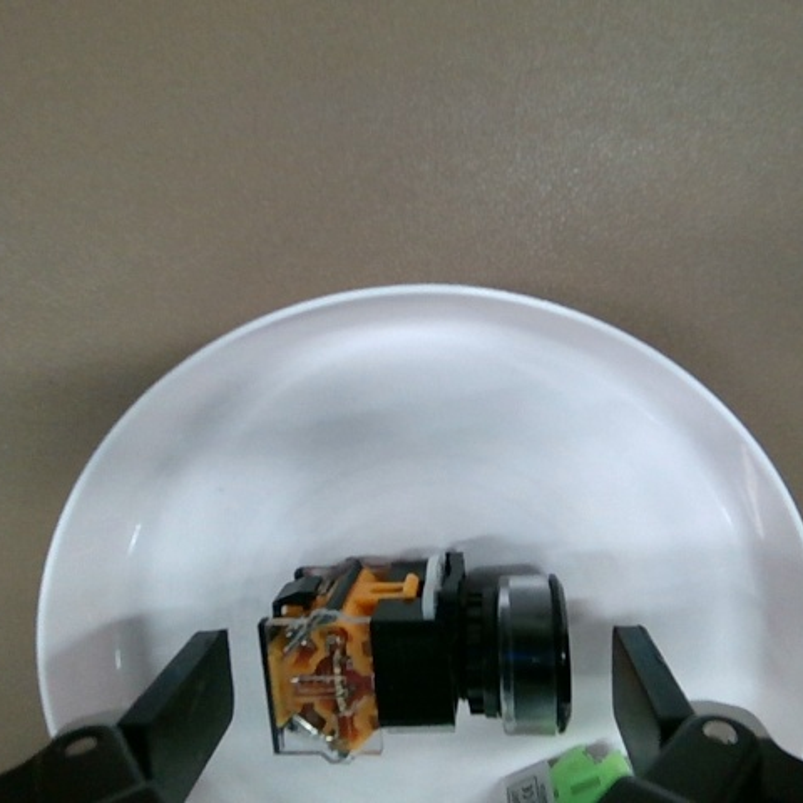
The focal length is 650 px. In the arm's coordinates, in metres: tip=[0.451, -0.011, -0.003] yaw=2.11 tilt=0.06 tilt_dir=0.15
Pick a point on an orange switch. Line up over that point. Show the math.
Orange switch: pixel (412, 654)
Going straight down, the gripper lands at: (420, 639)
Error right in the picture ≈ 0.000 m
Error up in the picture ≈ 0.009 m, after correcting for the viewing angle (in raw pixels, the point is below the landing spot)
Picture right, in the arm's axes = (cos(yaw), sin(yaw)) = (cos(2.11), sin(2.11)) = (-0.513, 0.858)
Picture up, in the arm's axes = (-sin(yaw), cos(yaw)) = (-0.858, -0.513)
Move = error right × picture right + error up × picture up = 0.000 × (-0.513, 0.858) + 0.009 × (-0.858, -0.513) = (-0.008, -0.005) m
Goal = tip + move = (0.451, -0.011) + (-0.008, -0.005) = (0.443, -0.016) m
Distance to move = √((-0.008)² + (-0.005)²) = 0.009 m
Lined up before moving (within 0.02 m)? 0.009 < 0.02, so yes
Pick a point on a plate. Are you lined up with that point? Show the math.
Plate: pixel (425, 450)
Going straight down, the gripper lands at: (420, 639)
Error right in the picture ≈ 0.002 m
Error up in the picture ≈ 0.049 m
Picture right, in the arm's axes = (cos(yaw), sin(yaw)) = (cos(2.11), sin(2.11)) = (-0.513, 0.858)
Picture up, in the arm's axes = (-sin(yaw), cos(yaw)) = (-0.858, -0.513)
Move = error right × picture right + error up × picture up = 0.002 × (-0.513, 0.858) + 0.049 × (-0.858, -0.513) = (-0.043, -0.023) m
Goal = tip + move = (0.451, -0.011) + (-0.043, -0.023) = (0.408, -0.034) m
Distance to move = √((-0.043)² + (-0.023)²) = 0.049 m
Lined up (within 0.02 m)? 0.049 ≥ 0.02, so no
